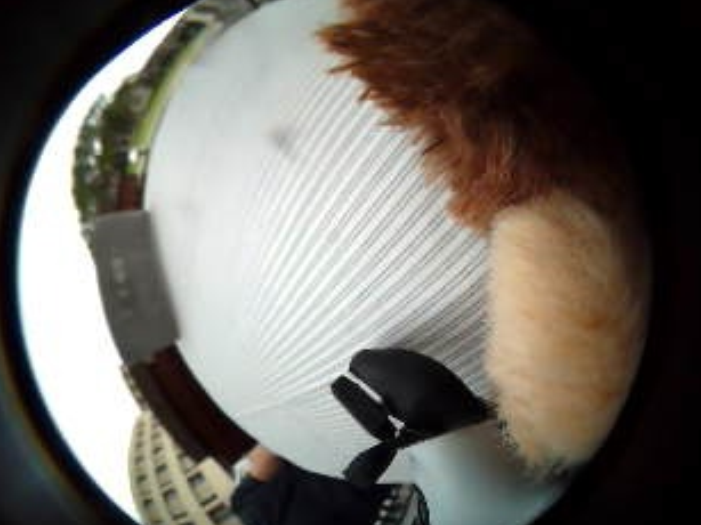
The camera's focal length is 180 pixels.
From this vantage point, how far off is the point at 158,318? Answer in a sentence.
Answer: The z-distance from the camera to the point at 158,318 is 21.8 cm.
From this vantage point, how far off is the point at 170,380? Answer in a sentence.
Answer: The z-distance from the camera to the point at 170,380 is 59.9 cm.
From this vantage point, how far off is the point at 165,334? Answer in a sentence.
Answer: The z-distance from the camera to the point at 165,334 is 22.3 cm.
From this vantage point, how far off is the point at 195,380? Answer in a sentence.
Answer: The z-distance from the camera to the point at 195,380 is 73.8 cm.
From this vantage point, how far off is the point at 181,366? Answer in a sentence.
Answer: The z-distance from the camera to the point at 181,366 is 69.8 cm.
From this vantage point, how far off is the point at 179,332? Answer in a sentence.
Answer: The z-distance from the camera to the point at 179,332 is 24.7 cm.
